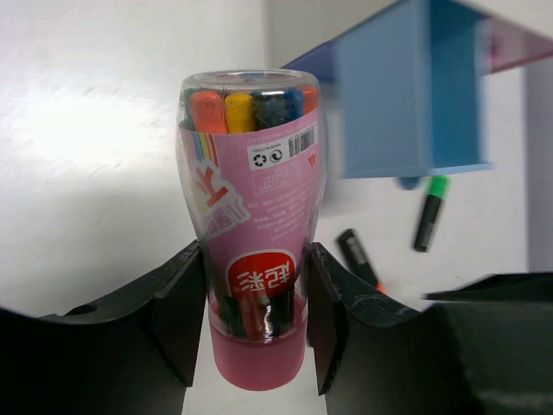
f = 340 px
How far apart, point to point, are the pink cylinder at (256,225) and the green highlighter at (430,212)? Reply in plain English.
The pink cylinder at (256,225) and the green highlighter at (430,212) are 15.4 inches apart.
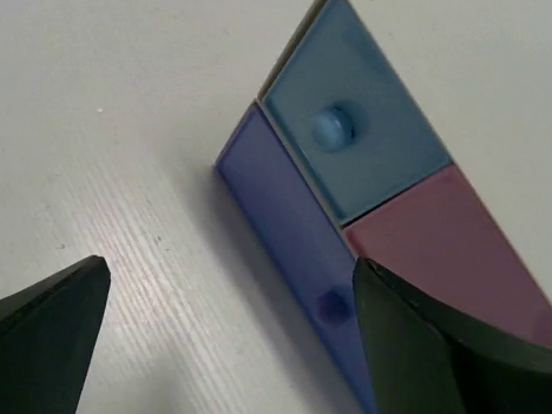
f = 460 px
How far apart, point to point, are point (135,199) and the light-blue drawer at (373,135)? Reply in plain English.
Point (135,199) and the light-blue drawer at (373,135) are 6.1 inches apart.
